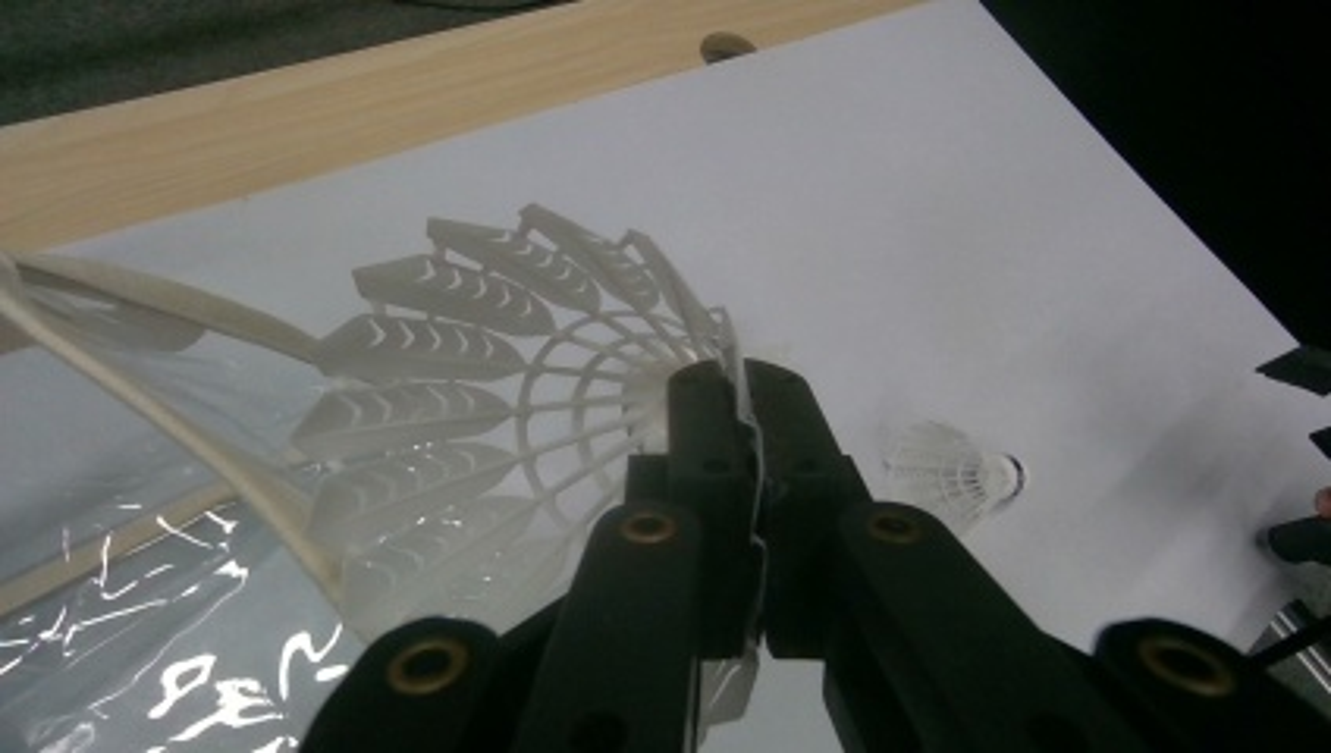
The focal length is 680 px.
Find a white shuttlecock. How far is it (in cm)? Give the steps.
Location: (959, 478)
Endpoints: (885, 446), (1000, 503)
Size in pixels = sqrt((1000 - 885)^2 + (503 - 446)^2) = 128 px
Physical size ≈ 7.7 cm
Distance from the camera = focal length * physical size / size in pixels = 680 * 7.7 / 128 = 40.9 cm
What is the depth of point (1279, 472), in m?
0.457
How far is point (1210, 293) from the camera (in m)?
0.513
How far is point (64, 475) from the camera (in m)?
0.289
